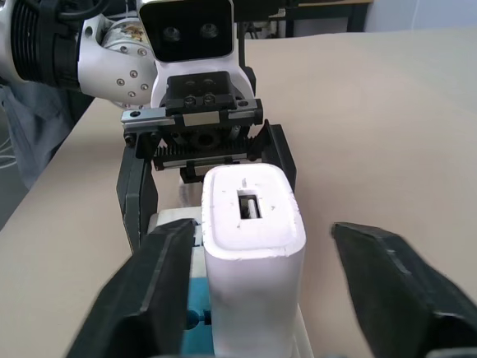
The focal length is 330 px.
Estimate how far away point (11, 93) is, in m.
0.889
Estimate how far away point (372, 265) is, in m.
0.081
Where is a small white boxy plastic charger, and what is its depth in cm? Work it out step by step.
Position in the image: (252, 220)
Opposite edges: (206, 270), (302, 264)
Size in the image = √((302 - 206)² + (270 - 264)²) = 96 px
True size ≈ 2.5 cm
Depth = focal length · true size / size in the image = 330 · 2.5 / 96 = 8.6 cm
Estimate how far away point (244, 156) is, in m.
0.188
